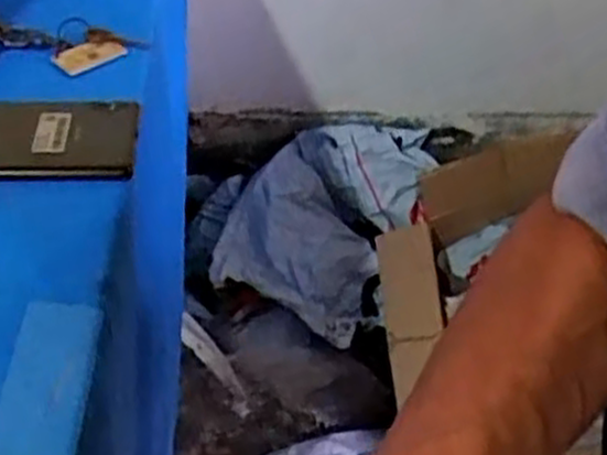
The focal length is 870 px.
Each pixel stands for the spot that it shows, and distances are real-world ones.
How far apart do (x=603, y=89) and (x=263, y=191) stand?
1.430ft

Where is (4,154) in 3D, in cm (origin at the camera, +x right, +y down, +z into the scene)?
(-18.2, -4.4, 50.8)

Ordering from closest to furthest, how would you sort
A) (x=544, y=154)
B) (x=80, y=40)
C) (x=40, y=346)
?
(x=40, y=346) → (x=80, y=40) → (x=544, y=154)

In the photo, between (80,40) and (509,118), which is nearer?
(80,40)

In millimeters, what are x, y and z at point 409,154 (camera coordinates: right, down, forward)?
(131, -93, 1120)

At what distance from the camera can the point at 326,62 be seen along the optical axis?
1065 millimetres

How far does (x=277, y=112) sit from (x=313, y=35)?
0.120 m

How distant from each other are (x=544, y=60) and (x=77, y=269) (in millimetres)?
780

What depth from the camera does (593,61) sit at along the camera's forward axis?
1078 mm

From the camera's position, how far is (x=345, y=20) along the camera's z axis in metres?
1.027

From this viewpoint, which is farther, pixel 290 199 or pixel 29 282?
pixel 290 199

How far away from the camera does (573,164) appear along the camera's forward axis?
0.400m

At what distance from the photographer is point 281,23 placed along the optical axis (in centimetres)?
102.7

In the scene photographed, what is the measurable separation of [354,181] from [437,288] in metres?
0.182

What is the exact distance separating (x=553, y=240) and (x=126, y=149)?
0.258 m

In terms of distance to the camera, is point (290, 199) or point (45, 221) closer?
point (45, 221)

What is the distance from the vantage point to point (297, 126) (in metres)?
1.126

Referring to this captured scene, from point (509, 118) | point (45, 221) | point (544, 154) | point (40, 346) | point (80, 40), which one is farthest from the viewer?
point (509, 118)

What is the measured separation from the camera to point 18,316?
43.2cm

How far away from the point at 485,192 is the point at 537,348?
68.3 centimetres

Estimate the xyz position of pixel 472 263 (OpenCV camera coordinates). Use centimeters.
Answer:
(19.8, 4.2, 107.4)

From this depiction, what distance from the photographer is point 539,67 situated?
1.087m

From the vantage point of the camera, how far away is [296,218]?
3.581ft
